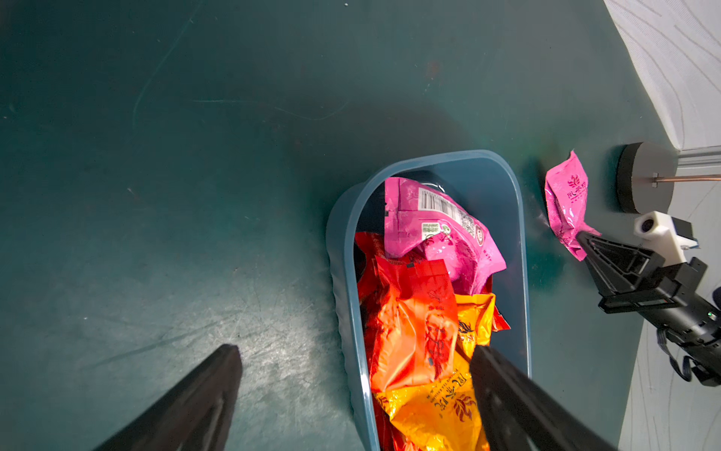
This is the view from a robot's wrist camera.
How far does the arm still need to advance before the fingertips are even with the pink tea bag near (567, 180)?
24.0 cm from the fingertips.

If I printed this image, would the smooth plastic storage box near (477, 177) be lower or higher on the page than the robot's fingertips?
In the image, the smooth plastic storage box near (477, 177) appears higher than the robot's fingertips.

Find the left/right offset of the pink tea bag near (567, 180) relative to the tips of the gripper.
About 26.3 cm to the right, I think.

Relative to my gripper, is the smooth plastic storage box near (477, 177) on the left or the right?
My answer: right.

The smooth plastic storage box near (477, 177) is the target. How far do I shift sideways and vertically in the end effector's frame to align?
Go 10.0 cm to the right and 2.2 cm up.

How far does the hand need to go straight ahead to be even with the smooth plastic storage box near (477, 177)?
Approx. 14.1 cm.

